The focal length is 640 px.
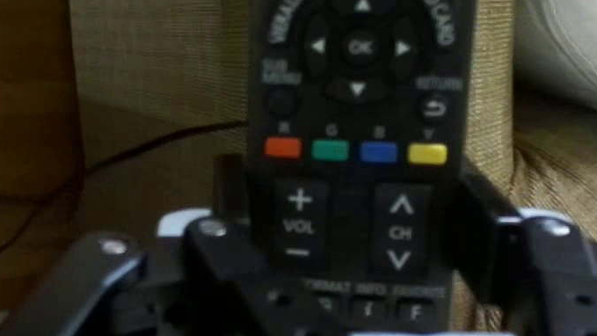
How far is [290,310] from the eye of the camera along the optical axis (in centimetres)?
9.5

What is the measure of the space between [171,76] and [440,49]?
1.858 feet

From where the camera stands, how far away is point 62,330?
0.093 m

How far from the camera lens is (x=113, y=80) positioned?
803mm

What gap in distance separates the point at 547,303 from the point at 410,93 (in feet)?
0.184

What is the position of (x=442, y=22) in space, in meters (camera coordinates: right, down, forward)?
(0.030, -0.031, 0.140)

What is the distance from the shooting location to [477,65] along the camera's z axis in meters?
0.455

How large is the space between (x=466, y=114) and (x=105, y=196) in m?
0.789

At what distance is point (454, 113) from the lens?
0.145 metres

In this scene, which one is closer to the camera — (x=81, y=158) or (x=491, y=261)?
(x=491, y=261)

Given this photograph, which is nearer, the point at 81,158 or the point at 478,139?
the point at 478,139

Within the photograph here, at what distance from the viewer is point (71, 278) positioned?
0.104 m

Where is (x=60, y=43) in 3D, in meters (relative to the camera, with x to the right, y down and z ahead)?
(-0.371, -0.194, 0.960)

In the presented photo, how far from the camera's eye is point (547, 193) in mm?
515

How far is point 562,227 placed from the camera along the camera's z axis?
0.133m

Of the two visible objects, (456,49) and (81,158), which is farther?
(81,158)

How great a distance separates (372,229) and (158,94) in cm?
59.5
